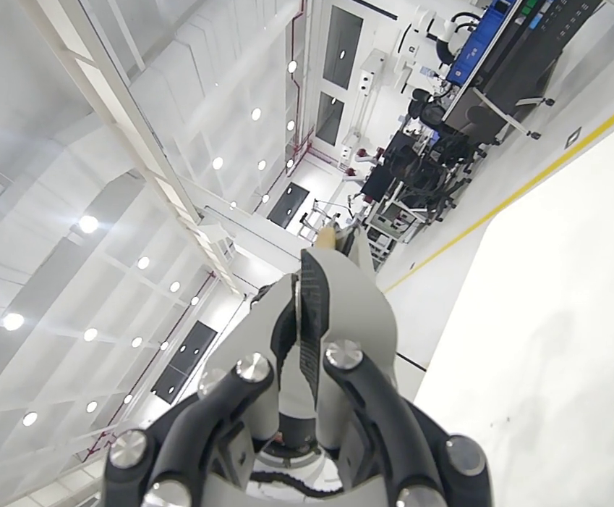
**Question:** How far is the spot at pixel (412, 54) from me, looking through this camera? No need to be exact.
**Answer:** Roughly 418cm.

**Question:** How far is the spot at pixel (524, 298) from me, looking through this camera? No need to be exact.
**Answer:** Roughly 40cm.

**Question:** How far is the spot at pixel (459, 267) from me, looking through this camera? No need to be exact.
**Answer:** Roughly 302cm.

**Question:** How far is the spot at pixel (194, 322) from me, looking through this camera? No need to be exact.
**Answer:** Roughly 661cm.

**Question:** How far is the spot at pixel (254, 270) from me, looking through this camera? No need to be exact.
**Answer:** Roughly 683cm.

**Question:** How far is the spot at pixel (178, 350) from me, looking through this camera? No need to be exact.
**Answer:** Roughly 647cm.

